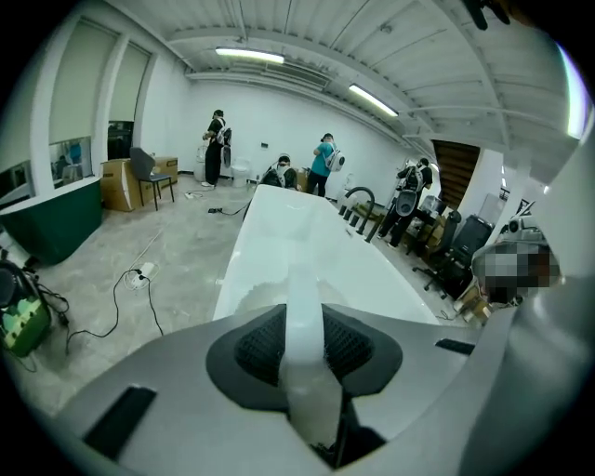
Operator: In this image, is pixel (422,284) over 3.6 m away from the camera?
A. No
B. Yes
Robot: A
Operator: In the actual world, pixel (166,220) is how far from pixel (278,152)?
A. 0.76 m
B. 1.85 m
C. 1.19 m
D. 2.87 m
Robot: D
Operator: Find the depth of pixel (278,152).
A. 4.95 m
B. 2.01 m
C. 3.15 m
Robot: C
